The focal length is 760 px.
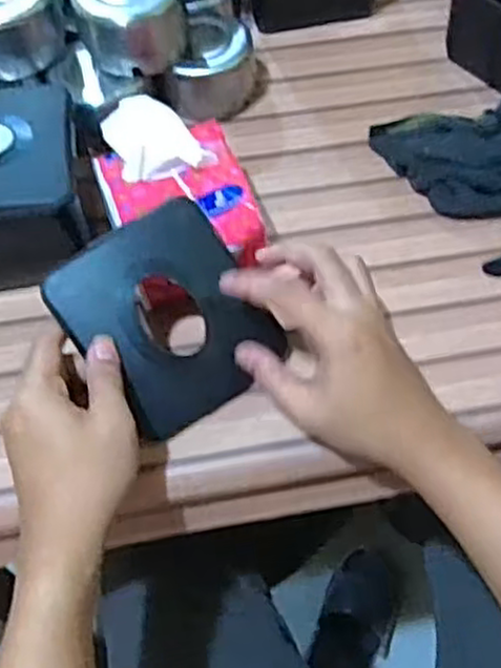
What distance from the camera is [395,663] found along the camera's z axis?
3.542 feet

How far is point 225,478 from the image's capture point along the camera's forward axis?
497 millimetres

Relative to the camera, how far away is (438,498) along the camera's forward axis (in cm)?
43.1

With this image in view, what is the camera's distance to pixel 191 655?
56.8 centimetres

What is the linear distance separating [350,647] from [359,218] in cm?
71.2

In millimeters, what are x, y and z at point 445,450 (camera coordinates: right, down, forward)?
(115, 68, 430)

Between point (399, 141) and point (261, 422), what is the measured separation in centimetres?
25.5

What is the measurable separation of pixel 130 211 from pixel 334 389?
0.640 ft

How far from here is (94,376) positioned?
18.52 inches

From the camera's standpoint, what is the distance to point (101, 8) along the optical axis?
59.1 centimetres

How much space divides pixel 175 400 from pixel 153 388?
0.055ft

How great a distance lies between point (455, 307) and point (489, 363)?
0.053 m

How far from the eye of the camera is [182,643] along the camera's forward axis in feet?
1.880

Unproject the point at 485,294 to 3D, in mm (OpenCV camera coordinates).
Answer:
(172, -28, 538)

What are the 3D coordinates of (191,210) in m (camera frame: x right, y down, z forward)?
(-0.036, -0.080, 0.509)

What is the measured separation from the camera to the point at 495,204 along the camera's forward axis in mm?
565

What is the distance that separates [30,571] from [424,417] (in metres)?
0.234

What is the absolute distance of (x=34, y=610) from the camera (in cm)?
40.1
